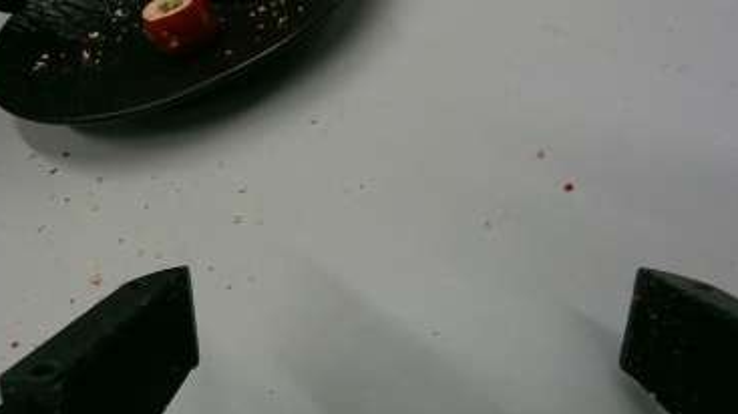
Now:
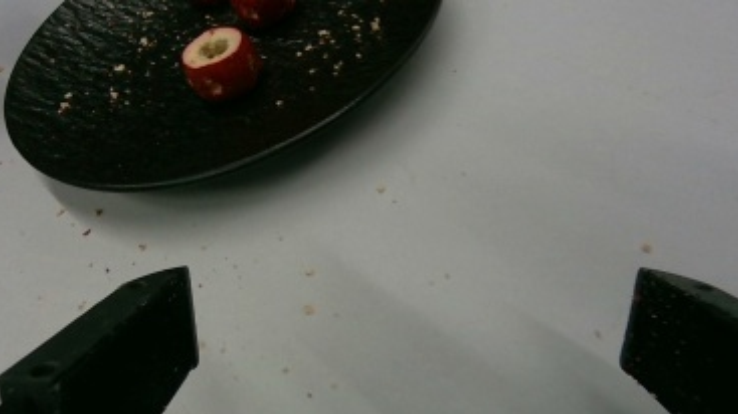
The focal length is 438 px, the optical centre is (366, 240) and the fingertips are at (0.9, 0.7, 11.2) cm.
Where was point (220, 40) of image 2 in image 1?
out of view
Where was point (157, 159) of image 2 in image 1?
[115, 98]
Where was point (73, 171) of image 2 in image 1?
[38, 110]
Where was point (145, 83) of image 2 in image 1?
[116, 46]
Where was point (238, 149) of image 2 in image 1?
[183, 86]
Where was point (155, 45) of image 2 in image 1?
[129, 16]
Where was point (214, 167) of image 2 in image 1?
[159, 99]
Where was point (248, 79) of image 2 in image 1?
[201, 32]
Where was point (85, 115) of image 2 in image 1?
[58, 72]
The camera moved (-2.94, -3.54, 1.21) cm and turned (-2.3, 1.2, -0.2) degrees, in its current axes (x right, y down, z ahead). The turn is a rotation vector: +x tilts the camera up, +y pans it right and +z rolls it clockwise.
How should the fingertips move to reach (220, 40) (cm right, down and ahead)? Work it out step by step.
Same point in image 1: out of view, so can't triangulate
Estimated depth ≈ 17.8 cm
Right of the camera = (x − centre x) × depth ÷ focal length = (220 − 366) × 17.8 ÷ 438 = -5.9 cm
Down from the camera = (y − centre y) × depth ÷ focal length = (40 − 240) × 17.8 ÷ 438 = -8.1 cm
From the fingertips = (right, down, depth) − fingertips = (-5.9, -8.1, 17.8) − (0.9, 0.7, 11.2) = (-6.8, -8.8, 6.6) cm
If I closed now, would that point be between the fingertips? no
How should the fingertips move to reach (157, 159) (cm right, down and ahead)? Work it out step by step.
Same point in image 1: (115, 98)
Lens distortion: small
Corrected for the turn = (115, 98) rotated by (2.3, -1.2, 0.2) degrees = (100, 75)
Parallax in y = 75 − 159 = -84 px
Pixels from centre = 75 − 240 = -165 px
Depth = (focal length × move down − pixels from centre × move ahead) ÷ parallax = (438 × (-3.54) − (-165) × 1.21) ÷ (-84) = (-1550.52 − (-199.65)) ÷ (-84) = -1350.87 ÷ (-84) = 16.1 cm
Right of the camera = (x − centre x) × depth ÷ focal length = (157 − 366) × 16.1 ÷ 438 = -7.7 cm
Down from the camera = (y − centre y) × depth ÷ focal length = (159 − 240) × 16.1 ÷ 438 = -3.0 cm
From the fingertips = (right, down, depth) − fingertips = (-7.7, -3.0, 16.1) − (0.9, 0.7, 11.2) = (-8.6, -3.7, 4.9) cm
If I closed now, would that point be between the fingertips? no
